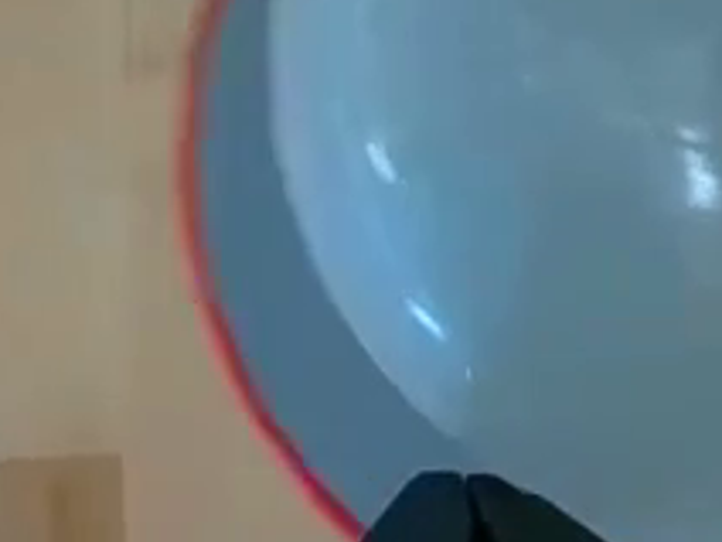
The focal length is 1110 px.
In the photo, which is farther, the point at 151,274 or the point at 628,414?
the point at 151,274

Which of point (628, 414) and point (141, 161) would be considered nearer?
point (628, 414)

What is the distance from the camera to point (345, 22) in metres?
0.11

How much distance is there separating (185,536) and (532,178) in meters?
0.17

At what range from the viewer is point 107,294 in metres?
0.27

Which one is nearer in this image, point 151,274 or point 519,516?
point 519,516

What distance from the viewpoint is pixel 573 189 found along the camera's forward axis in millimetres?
108

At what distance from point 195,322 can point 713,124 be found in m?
0.18

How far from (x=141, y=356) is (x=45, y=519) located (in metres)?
0.04

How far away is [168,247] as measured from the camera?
278 millimetres

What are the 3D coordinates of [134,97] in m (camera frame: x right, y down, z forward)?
(-0.059, -0.045, 0.293)

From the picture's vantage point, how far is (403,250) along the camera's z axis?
11.2 cm

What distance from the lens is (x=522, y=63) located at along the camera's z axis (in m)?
0.11

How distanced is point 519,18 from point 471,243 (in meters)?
0.02

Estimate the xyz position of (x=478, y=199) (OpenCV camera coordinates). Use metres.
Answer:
(0.012, -0.007, 0.110)

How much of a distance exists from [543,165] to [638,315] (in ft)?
0.06

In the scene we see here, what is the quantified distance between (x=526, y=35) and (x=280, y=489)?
0.549ft

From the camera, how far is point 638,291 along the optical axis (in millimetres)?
107

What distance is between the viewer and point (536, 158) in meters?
0.11

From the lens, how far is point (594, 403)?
0.11m

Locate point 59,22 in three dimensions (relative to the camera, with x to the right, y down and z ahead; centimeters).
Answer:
(-8.1, -6.7, 30.2)
